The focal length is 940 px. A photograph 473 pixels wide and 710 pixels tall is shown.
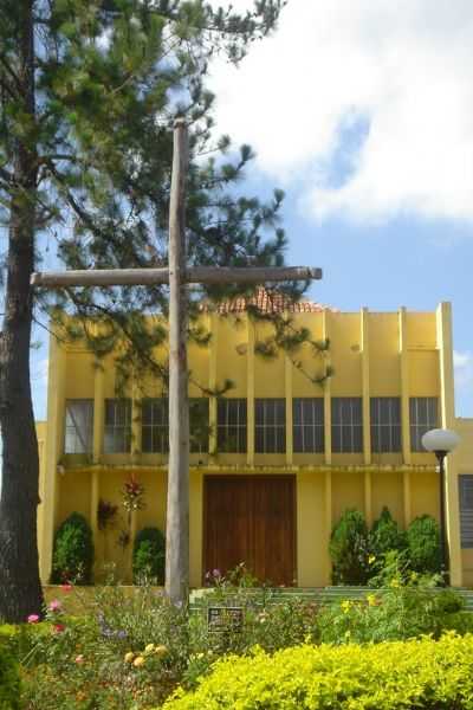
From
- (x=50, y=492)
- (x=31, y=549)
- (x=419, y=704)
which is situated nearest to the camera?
(x=419, y=704)

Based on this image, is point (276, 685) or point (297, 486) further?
point (297, 486)

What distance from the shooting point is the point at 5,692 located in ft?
19.8

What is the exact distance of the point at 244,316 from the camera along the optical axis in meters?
16.3

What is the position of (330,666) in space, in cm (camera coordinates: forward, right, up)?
(543, 54, -179)

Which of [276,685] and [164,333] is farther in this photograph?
[164,333]

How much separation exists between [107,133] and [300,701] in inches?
322

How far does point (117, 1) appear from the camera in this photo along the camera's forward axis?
1248cm

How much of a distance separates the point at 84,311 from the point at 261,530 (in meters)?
6.12

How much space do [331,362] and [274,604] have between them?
1020 centimetres

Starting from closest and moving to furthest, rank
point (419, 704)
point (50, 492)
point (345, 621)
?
point (419, 704)
point (345, 621)
point (50, 492)

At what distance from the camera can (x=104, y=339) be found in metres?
14.6

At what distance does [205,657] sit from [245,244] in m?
7.28

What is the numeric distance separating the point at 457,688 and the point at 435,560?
11.4 m

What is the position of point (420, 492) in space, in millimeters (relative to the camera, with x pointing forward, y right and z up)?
(17766, 3467, -2598)

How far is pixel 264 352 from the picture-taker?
1398cm

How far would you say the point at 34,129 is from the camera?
1173 centimetres

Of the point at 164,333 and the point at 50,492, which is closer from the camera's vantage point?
the point at 164,333

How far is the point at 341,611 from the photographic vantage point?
7.90 meters

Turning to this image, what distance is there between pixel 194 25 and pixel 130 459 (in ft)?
28.1

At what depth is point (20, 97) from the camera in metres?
13.1

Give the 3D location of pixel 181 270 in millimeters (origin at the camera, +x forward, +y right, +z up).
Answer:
(8914, -520, 800)

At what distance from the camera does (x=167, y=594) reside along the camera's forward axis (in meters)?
7.95
